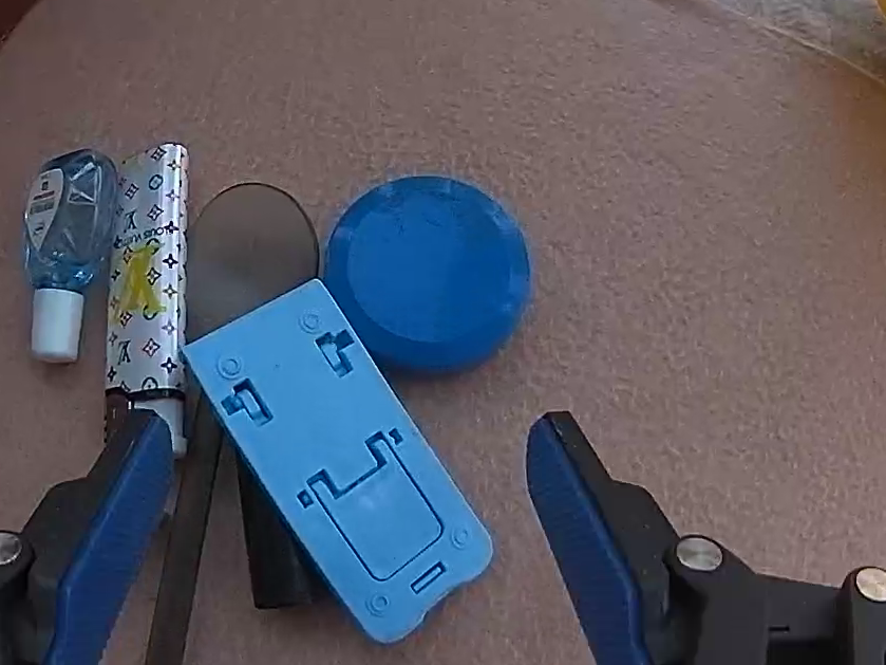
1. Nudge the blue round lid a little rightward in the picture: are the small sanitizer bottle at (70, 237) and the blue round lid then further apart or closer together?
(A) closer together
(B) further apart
B
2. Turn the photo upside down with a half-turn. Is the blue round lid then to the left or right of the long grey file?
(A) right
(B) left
B
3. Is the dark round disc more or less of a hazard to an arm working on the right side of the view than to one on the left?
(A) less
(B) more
A
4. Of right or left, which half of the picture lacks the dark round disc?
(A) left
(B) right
B
